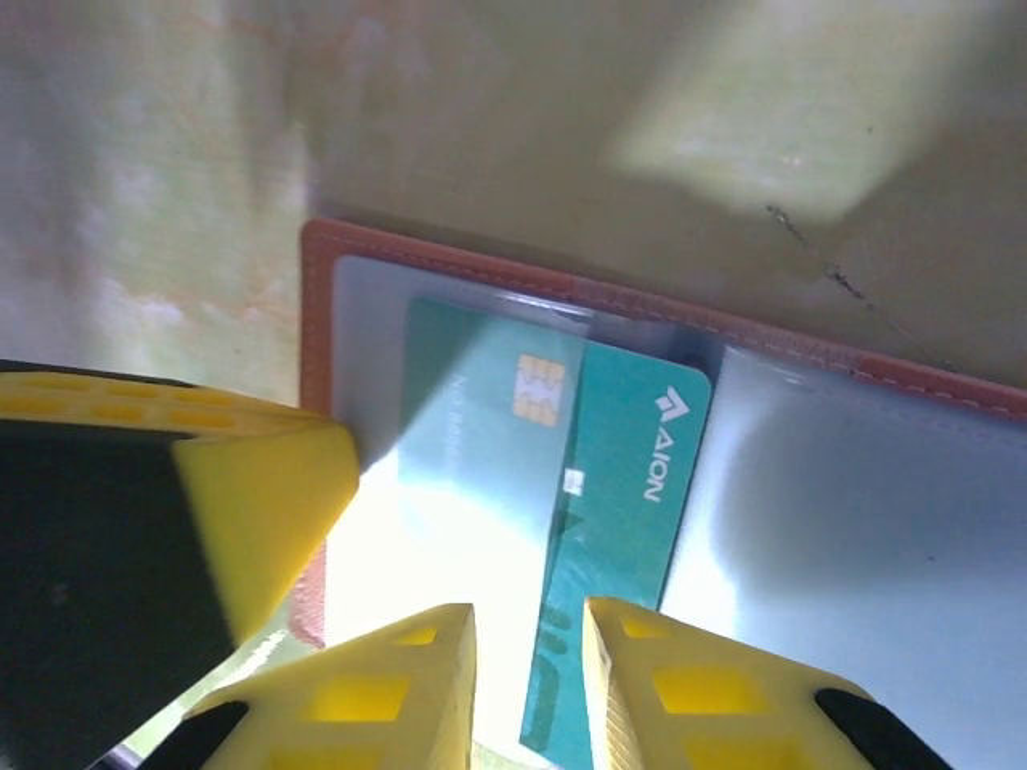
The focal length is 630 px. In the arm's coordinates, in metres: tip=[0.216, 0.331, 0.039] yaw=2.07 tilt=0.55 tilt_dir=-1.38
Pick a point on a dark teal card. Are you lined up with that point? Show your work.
Dark teal card: at (636, 530)
Spot straight below the gripper: (584, 567)
Gap right in the picture ≈ 0.009 m
Gap up in the picture ≈ 0.009 m
Picture right, in the arm's axes = (cos(yaw), sin(yaw)) = (cos(2.07), sin(2.07)) = (-0.479, 0.878)
Picture up, in the arm's axes = (-sin(yaw), cos(yaw)) = (-0.878, -0.479)
Move = gap right × picture right + gap up × picture up = 0.009 × (-0.479, 0.878) + 0.009 × (-0.878, -0.479) = (-0.012, 0.004) m
Target = tip + move = (0.216, 0.331) + (-0.012, 0.004) = (0.204, 0.335) m
Distance to move = √((-0.012)² + 0.004²) = 0.013 m
Lined up (within 0.02 m)? 0.013 < 0.02, so yes
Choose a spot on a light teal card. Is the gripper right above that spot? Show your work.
Light teal card: at (475, 482)
Spot straight below the gripper: (584, 567)
Gap right in the picture ≈ -0.021 m
Gap up in the picture ≈ 0.011 m
Picture right, in the arm's axes = (cos(yaw), sin(yaw)) = (cos(2.07), sin(2.07)) = (-0.479, 0.878)
Picture up, in the arm's axes = (-sin(yaw), cos(yaw)) = (-0.878, -0.479)
Move = gap right × picture right + gap up × picture up = -0.021 × (-0.479, 0.878) + 0.011 × (-0.878, -0.479) = (0.000, -0.024) m
Target = tip + move = (0.216, 0.331) + (0.000, -0.024) = (0.216, 0.307) m
Distance to move = √(0.000² + (-0.024)²) = 0.024 m
Lined up (within 0.02 m)? 0.024 ≥ 0.02, so no
